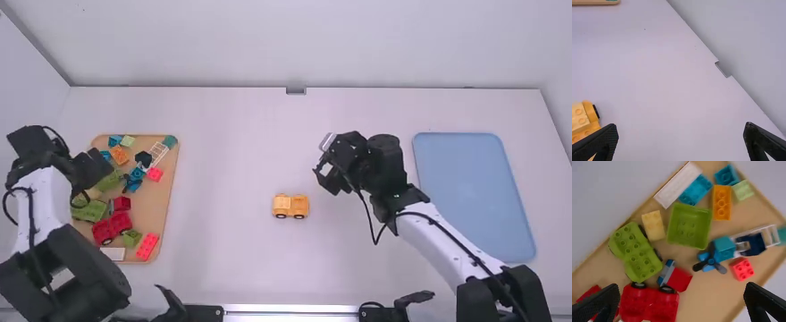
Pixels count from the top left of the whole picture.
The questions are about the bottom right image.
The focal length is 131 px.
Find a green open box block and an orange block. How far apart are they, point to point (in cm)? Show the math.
Green open box block: pixel (689, 224), depth ≈ 22.6 cm
Orange block: pixel (721, 202), depth ≈ 23.7 cm
Difference across the image ≈ 7.3 cm
Depth difference = 23.7 - 22.6 = 1.1 cm
Total distance = sqrt(difference across the image^2 + depth difference^2) = sqrt(7.3^2 + 1.1^2) = 7.4 cm
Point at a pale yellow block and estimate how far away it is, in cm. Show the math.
Position in the image: (653, 225)
Opposite edges: (649, 212), (657, 240)
Apparent size = sqrt((657 - 649)^2 + (240 - 212)^2) = 29 px
True size ≈ 5.1 cm
Distance = focal length * true size / apparent size = 131 * 5.1 / 29 = 23.0 cm
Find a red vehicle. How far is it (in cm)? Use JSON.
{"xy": [650, 304], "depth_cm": 21.5}
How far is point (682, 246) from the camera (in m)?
0.25
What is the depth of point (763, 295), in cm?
7.4
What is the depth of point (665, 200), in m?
0.24
